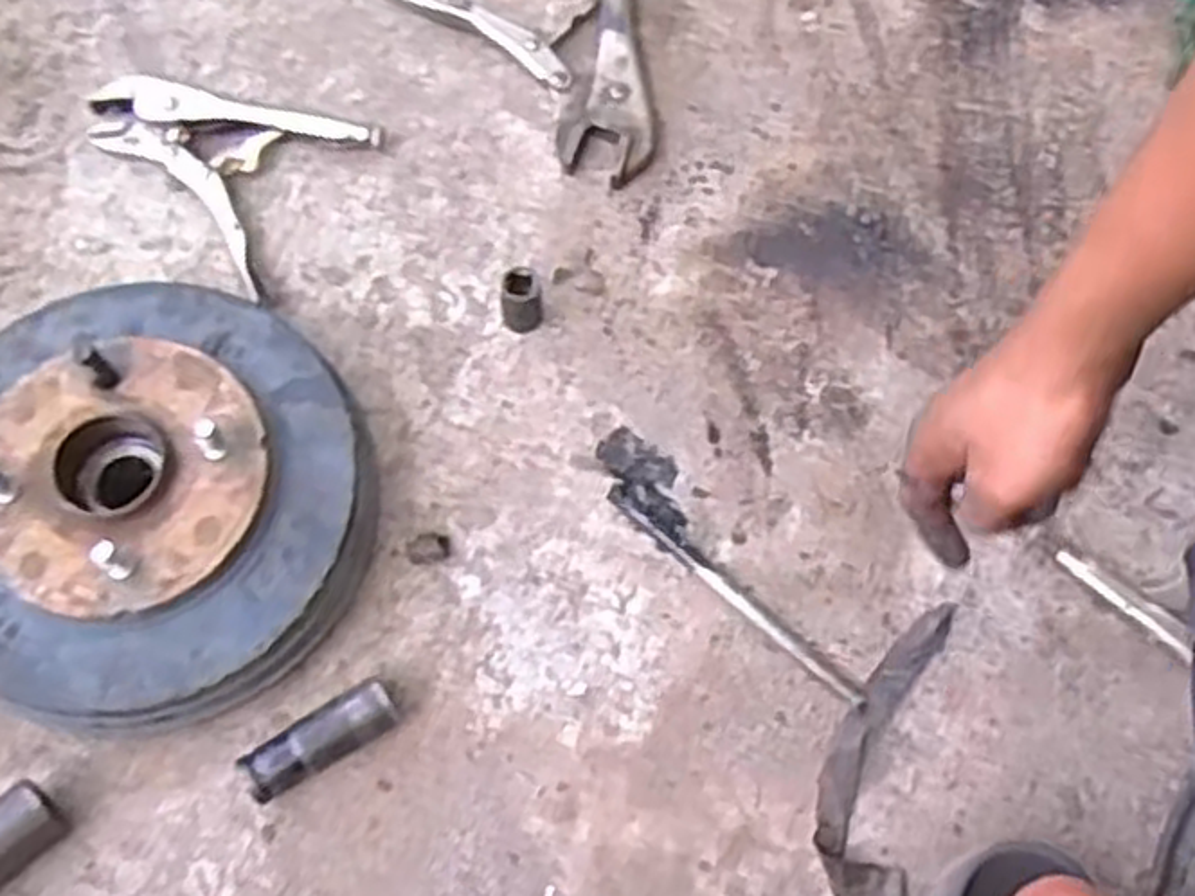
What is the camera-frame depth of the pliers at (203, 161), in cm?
72.0
